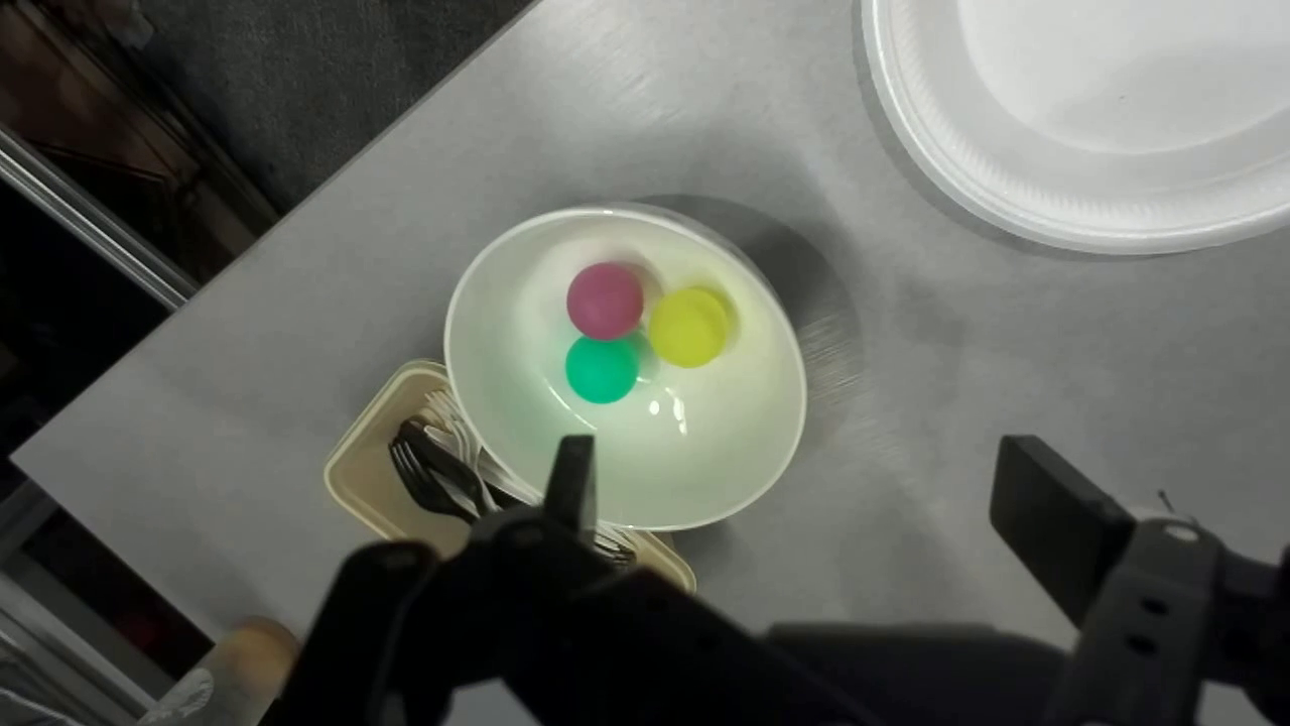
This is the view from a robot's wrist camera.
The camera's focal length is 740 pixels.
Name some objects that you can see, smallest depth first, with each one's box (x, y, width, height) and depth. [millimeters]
white plate: [860, 0, 430, 254]; 308 mm
yellow ball: [647, 287, 84, 81]; 365 mm
pink ball: [566, 263, 78, 77]; 374 mm
green ball: [565, 337, 75, 67]; 385 mm
white bowl: [445, 205, 361, 325]; 411 mm
beige tray: [325, 360, 371, 233]; 490 mm

